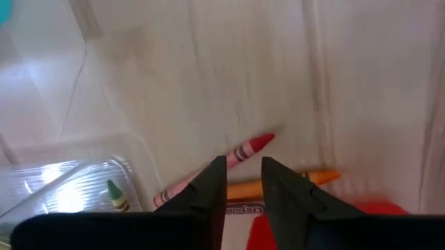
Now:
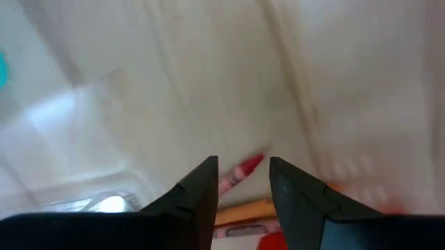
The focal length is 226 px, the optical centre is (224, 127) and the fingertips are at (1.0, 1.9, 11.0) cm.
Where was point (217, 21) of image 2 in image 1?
out of view
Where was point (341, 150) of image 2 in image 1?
[344, 139]
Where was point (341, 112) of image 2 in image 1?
[352, 103]
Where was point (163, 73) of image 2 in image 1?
[187, 38]
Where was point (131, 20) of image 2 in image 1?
out of view
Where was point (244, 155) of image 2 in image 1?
[255, 133]
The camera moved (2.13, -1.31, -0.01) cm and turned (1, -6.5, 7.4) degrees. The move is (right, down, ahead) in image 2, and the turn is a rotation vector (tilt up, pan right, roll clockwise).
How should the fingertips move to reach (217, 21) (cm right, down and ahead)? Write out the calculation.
In image 1: out of view, so can't triangulate
Depth by eye ~ 10.7 cm
Right of the camera = (x - centre x) * depth / focal length = (217 - 224) * 10.7 / 226 = -0.3 cm
Down from the camera = (y - centre y) * depth / focal length = (21 - 127) * 10.7 / 226 = -5.0 cm
From the fingertips = (right, down, depth) - fingertips = (-0.3, -5.0, 10.7) - (1.0, 1.9, 11.0) = (-1.3, -6.9, -0.3) cm
If I closed now, would that point be between the fingertips? no
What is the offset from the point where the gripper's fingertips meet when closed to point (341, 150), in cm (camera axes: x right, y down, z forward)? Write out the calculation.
In image 1: (344, 139)
Lens distortion: small
With the camera's turn undone = (344, 139) rotated by (-1, 6.5, -7.4) degrees = (380, 126)
Shift in x = 380 - 341 = 39 px
Pixels from centre = 380 - 224 = 156 px
Depth = (focal length * move right - pixels from centre * move ahead) / shift = (226 * 2.13 - 156 * (-0.01)) / 39 = (481.38 - (-1.56)) / 39 = 482.94 / 39 = 12.4 cm
Right of the camera = (x - centre x) * depth / focal length = (341 - 224) * 12.4 / 226 = 6.4 cm
Down from the camera = (y - centre y) * depth / focal length = (150 - 127) * 12.4 / 226 = 1.3 cm
From the fingertips = (right, down, depth) - fingertips = (6.4, 1.3, 12.4) - (1.0, 1.9, 11.0) = (5.4, -0.6, 1.4) cm
If I closed now, would that point be between the fingertips? no
